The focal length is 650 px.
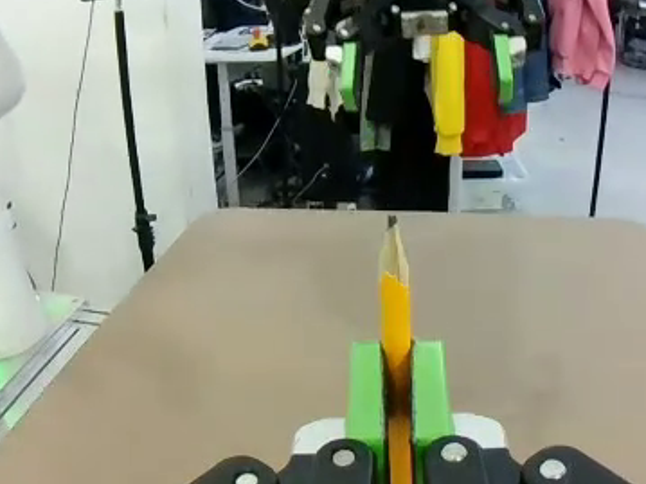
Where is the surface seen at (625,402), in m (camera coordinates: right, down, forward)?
(0.241, 0.133, 0.478)

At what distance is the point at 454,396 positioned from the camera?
0.51 metres

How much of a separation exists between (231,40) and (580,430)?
306.8cm

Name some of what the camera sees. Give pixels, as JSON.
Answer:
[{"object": "pencil", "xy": [394, 348]}]

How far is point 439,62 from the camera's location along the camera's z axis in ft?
5.40

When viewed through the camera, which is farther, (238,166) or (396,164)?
(238,166)

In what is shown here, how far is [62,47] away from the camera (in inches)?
64.13

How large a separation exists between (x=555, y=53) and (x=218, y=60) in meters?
1.57

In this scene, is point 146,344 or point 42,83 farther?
point 42,83

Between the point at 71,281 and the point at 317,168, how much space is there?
58.66 inches

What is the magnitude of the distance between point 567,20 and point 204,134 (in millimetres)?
1244

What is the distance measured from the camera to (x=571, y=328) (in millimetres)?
579

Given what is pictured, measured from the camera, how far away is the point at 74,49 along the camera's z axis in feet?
5.40

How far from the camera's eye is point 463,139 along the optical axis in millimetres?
1788

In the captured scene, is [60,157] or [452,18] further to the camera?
[60,157]

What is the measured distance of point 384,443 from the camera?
0.388ft

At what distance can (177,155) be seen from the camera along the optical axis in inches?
78.27

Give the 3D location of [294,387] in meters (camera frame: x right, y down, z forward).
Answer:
(-0.025, 0.122, 0.537)
